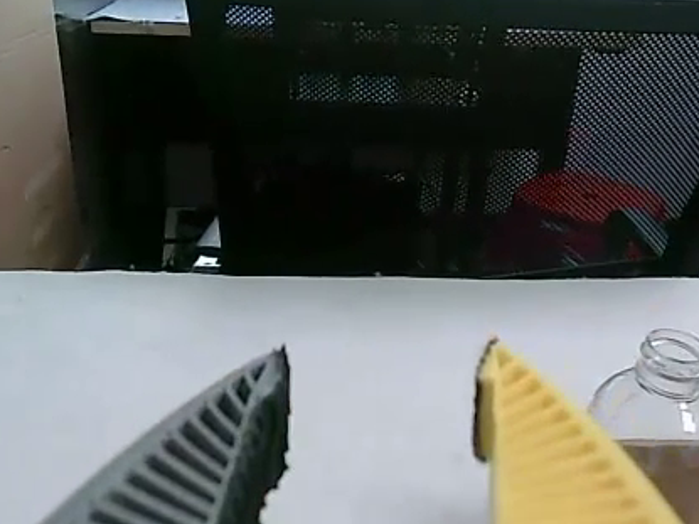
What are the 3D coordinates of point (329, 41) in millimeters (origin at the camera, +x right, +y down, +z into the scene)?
(-14, -156, 528)

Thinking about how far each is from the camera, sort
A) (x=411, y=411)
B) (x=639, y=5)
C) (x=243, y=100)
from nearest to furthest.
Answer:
(x=411, y=411) → (x=639, y=5) → (x=243, y=100)

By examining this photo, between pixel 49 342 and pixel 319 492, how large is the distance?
18.0cm

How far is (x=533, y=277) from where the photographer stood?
0.68 metres

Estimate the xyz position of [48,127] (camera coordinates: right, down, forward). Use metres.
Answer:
(-0.508, -0.227, 1.270)

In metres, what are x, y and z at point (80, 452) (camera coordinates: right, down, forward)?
(-0.117, 0.082, 0.338)

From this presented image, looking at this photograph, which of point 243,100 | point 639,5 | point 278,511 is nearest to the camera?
point 278,511

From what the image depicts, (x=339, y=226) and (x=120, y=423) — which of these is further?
(x=339, y=226)

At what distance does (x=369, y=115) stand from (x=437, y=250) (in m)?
0.15

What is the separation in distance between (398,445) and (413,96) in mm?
295

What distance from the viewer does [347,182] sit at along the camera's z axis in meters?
0.63

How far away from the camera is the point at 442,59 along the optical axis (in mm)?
528

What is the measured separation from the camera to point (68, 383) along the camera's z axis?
0.38 m

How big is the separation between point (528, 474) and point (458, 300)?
14.68 inches

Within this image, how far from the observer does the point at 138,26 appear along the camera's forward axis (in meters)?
1.47

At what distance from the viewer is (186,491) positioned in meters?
0.09

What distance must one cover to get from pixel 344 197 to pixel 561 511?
55.9cm

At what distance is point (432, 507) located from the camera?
0.32m

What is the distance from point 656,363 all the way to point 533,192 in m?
0.42

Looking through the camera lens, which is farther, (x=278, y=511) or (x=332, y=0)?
(x=332, y=0)

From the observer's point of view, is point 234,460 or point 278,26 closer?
point 234,460

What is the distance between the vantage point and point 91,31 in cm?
147.0

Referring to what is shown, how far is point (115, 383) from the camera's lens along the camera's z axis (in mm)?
383
